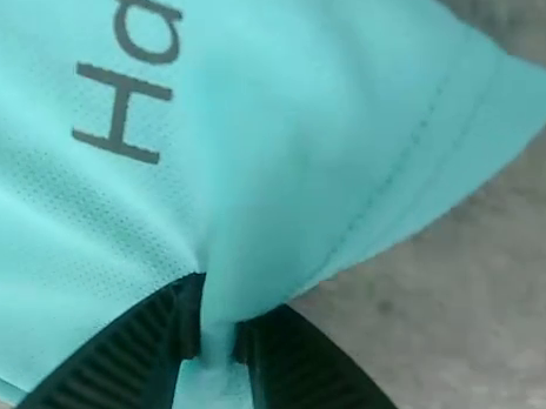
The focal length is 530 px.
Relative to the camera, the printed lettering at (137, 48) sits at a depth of 0.110 m.
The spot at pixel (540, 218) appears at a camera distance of 0.123 m.
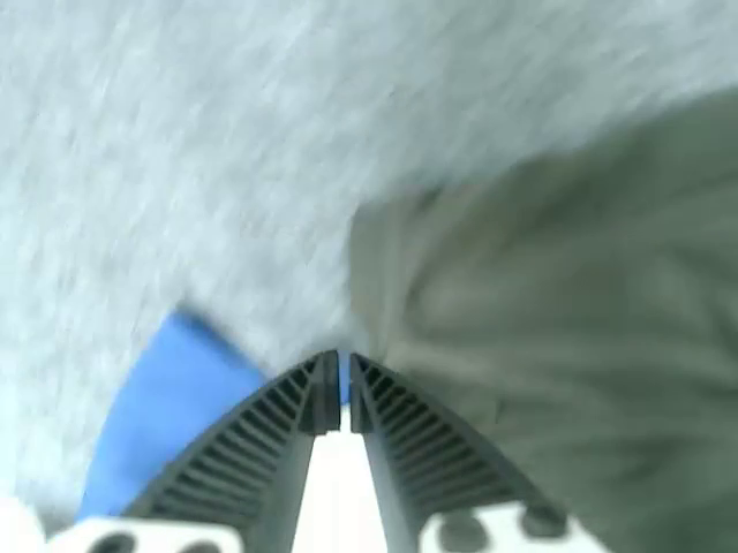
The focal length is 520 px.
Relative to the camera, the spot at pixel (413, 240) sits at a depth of 0.226 m.
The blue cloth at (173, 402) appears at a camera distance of 0.234 m.
